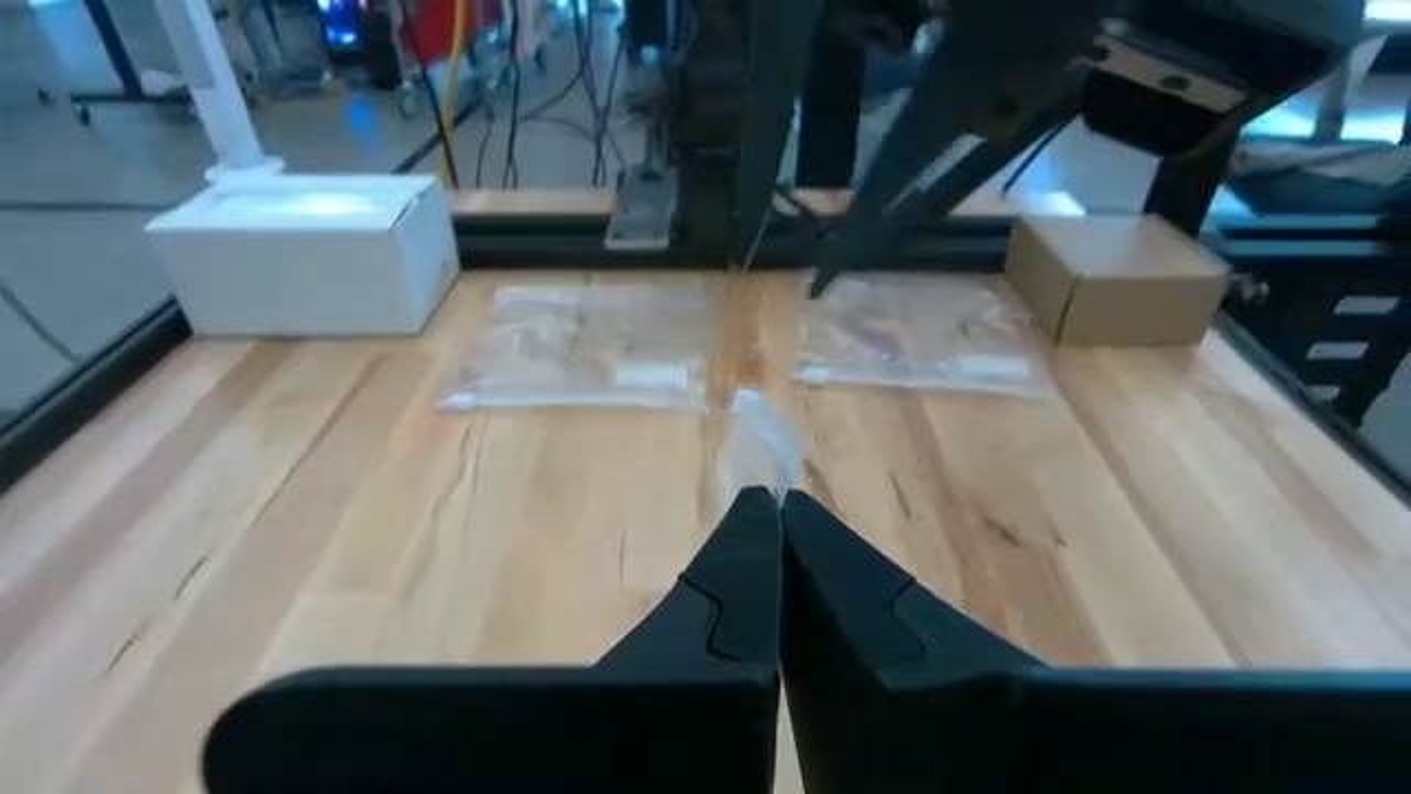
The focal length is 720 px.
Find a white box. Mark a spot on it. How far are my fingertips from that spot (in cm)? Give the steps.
Where the fingertips would meet: at (777, 528), depth ≈ 11.0 cm
White box: at (300, 254), depth ≈ 45.2 cm
Ahead = object depth − fingertip depth = 45.2 − 11.0 = 34.2 cm
Right of the fingertips ≈ -27.1 cm
Down from the fingertips ≈ -11.4 cm
Total distance = √(ahead² + right² + down²) = √(34.2² + (-27.1)² + (-11.4)²) = 45.1 cm
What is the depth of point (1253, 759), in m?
0.036
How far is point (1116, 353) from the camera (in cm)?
47.6
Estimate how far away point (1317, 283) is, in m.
0.566
